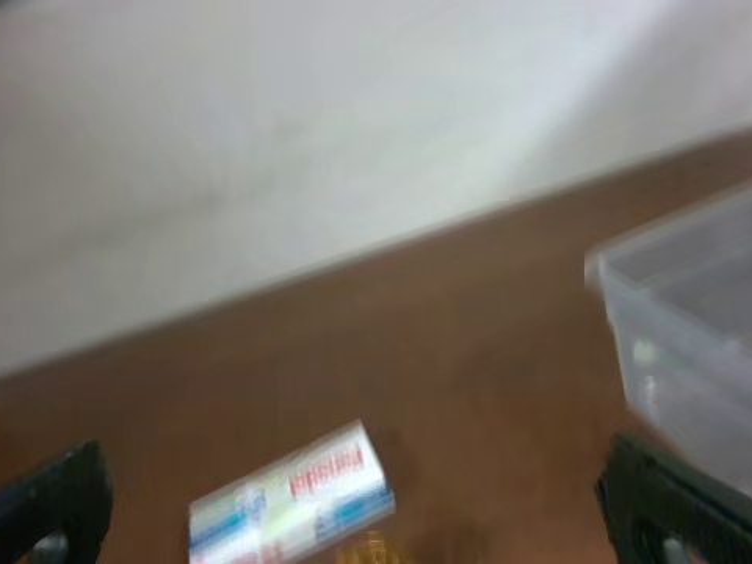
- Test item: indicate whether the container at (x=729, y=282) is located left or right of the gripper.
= right
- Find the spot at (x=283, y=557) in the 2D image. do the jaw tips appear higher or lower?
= higher
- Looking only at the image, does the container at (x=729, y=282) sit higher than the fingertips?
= yes
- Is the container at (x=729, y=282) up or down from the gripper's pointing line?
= down
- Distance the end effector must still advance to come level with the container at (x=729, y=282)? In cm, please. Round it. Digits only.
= 21
